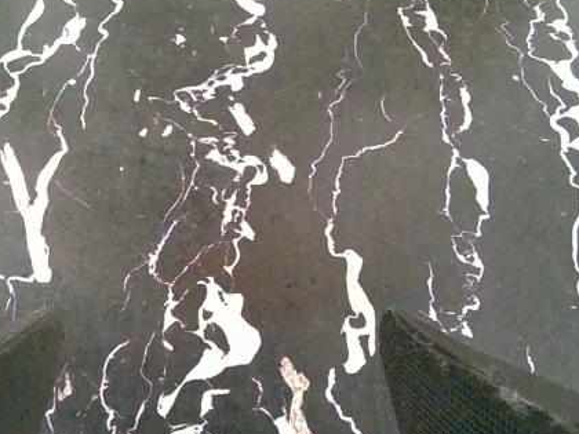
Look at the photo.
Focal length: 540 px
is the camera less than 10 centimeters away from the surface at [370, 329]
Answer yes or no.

No.

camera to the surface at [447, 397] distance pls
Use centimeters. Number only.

10.6

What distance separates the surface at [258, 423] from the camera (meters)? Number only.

0.198

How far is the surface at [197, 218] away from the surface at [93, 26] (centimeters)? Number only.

13.8

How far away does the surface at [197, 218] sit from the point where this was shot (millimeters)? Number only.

239

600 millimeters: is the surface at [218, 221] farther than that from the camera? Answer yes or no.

No.

